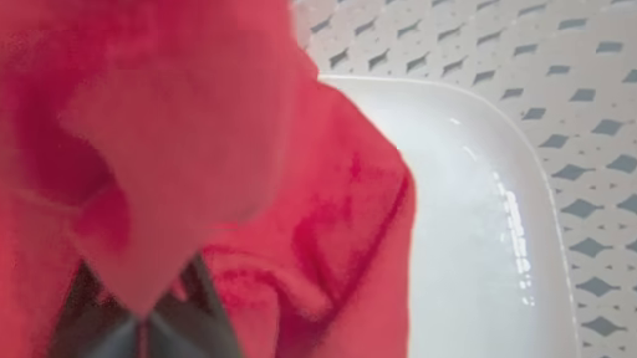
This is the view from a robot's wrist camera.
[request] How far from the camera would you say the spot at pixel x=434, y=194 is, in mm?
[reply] That's 216mm.
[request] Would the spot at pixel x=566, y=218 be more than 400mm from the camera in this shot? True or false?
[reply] False.
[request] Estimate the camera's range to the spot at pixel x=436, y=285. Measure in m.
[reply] Estimated at 0.218m.
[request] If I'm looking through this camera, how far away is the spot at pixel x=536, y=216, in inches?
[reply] Approximately 8.5in.
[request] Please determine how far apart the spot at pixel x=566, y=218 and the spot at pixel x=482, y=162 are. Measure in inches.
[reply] They're about 1.1in apart.
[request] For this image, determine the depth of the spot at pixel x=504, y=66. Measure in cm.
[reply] Estimated at 18.0cm.
